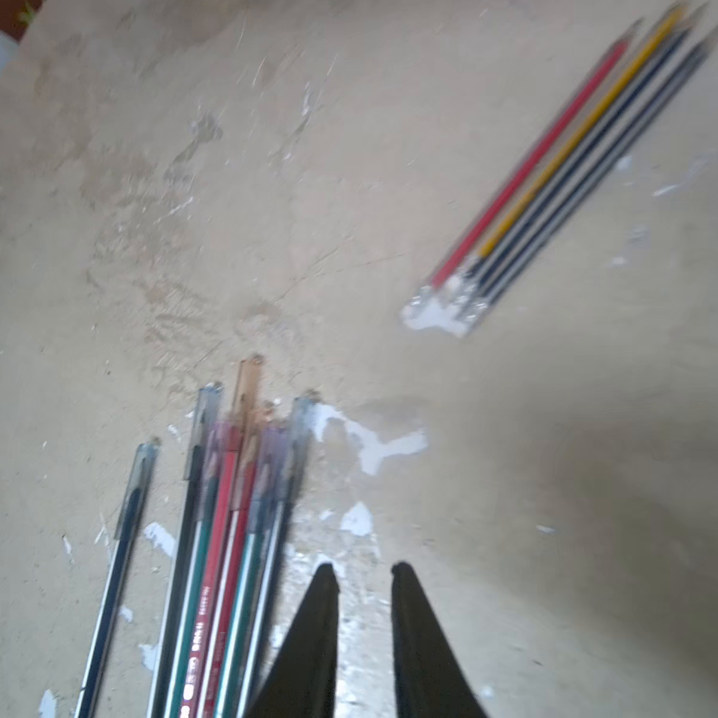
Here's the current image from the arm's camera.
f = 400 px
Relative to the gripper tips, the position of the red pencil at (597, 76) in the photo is higher.
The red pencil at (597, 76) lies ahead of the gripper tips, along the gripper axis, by 0.180 metres.
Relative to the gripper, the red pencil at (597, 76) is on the right.
